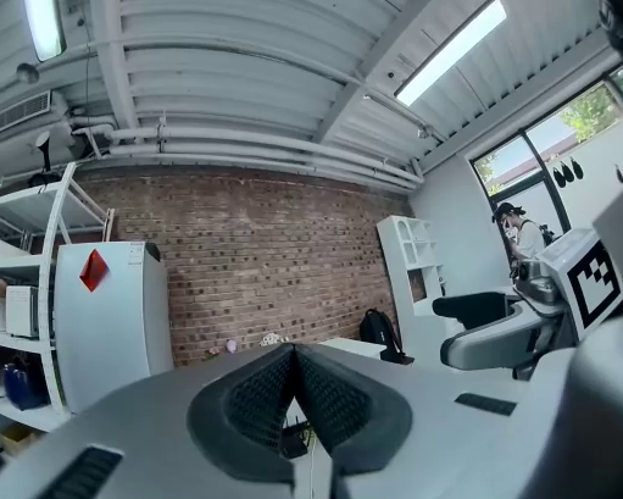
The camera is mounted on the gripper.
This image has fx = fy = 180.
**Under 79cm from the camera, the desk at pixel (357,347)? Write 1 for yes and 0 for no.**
0

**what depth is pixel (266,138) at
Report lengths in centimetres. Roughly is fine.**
149cm

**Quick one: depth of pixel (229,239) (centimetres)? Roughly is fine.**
152cm

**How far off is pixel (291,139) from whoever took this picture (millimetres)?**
1611mm

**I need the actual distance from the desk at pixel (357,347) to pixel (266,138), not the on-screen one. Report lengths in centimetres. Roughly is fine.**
192cm

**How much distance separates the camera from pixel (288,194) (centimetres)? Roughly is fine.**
197cm

